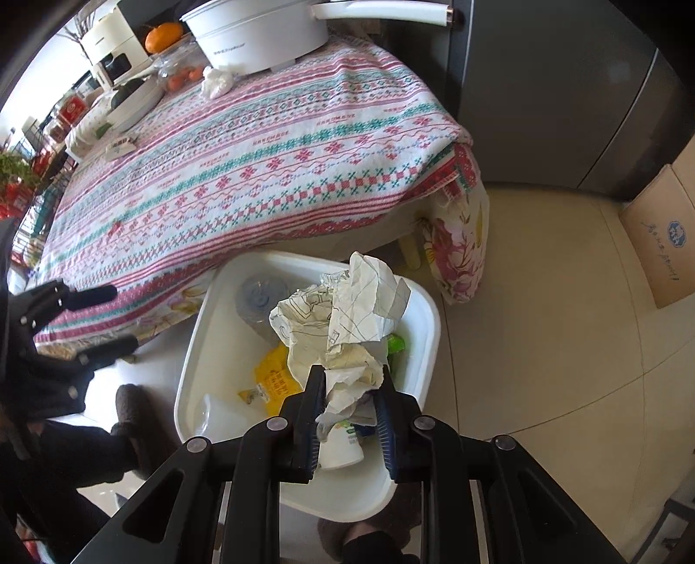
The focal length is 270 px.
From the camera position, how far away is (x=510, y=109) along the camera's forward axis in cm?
29.0

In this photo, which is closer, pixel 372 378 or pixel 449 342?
pixel 372 378

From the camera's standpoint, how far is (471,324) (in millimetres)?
450

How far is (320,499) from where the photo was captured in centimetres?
19.5

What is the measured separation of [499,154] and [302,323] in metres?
0.504

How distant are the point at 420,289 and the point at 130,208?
1.206 ft

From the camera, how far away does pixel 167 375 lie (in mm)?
505

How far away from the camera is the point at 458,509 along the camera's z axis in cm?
4.4

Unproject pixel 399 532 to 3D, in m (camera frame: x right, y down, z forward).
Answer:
(0.073, 0.329, 0.277)

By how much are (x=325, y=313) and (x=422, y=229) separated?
25.3 cm

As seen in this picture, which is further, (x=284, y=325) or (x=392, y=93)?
(x=392, y=93)

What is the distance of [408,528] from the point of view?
0.286 m

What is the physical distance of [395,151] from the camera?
190 mm

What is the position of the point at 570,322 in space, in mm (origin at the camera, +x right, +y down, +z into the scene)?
(472, 36, 428)

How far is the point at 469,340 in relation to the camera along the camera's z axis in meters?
0.444

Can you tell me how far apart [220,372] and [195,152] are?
0.269 m

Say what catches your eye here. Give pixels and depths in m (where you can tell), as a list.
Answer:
- patterned cloth [260,165]: 0.219 m
- crumpled white paper [342,316]: 0.112 m
- crumpled tissue [216,80]
- yellow snack wrapper [273,372]: 0.267 m
- white pot [260,31]
- small wrapper [119,145]

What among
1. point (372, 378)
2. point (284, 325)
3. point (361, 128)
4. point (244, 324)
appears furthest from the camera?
point (244, 324)
